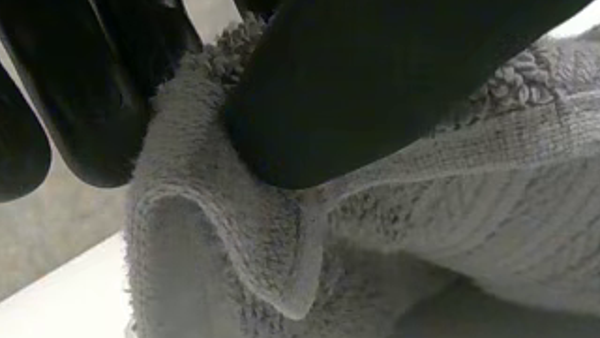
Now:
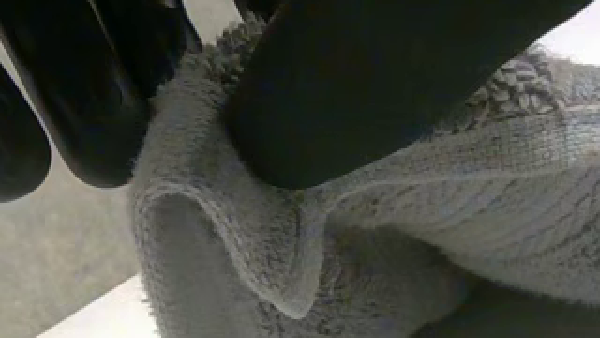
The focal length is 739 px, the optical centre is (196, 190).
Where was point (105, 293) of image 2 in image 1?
[103, 241]
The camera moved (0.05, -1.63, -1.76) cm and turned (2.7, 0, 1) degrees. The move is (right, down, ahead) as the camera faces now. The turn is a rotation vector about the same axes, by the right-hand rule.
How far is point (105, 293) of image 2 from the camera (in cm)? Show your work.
Same point in image 1: (103, 241)
Lens distortion: small
Corrected for the turn = (103, 241) rotated by (-2.7, 0, -1) degrees = (104, 278)
Shift in y = 278 - 293 = -15 px
Pixels from centre = 278 - 190 = 88 px
Depth = (focal length * move down - pixels from centre * move ahead) / shift = (739 * (-1.63) - 88 * (-1.76)) / (-15) = (-1204.57 - (-154.88)) / (-15) = -1049.69 / (-15) = 70.0 cm
